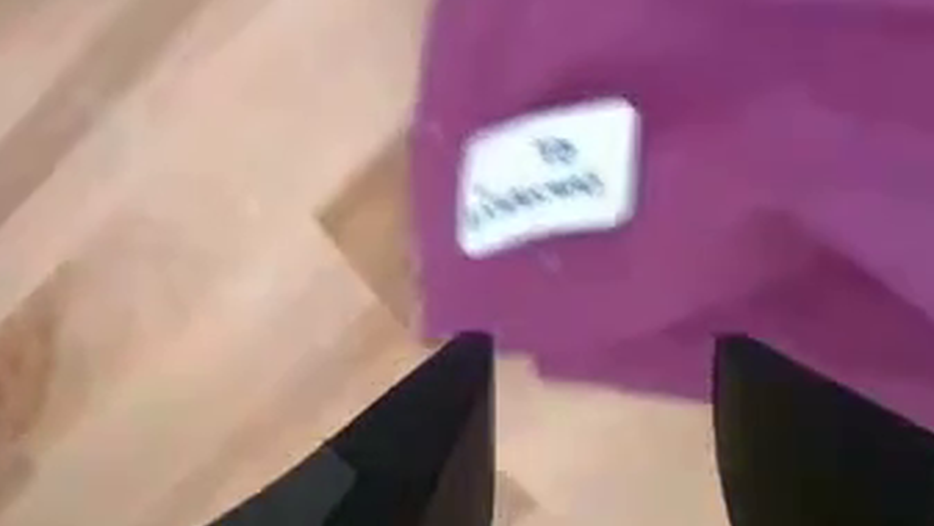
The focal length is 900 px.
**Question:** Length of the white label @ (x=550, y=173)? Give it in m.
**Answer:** 0.05 m.

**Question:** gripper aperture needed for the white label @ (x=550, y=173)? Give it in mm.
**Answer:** 34 mm.

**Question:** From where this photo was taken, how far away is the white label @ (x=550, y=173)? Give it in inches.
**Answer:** 9 in.

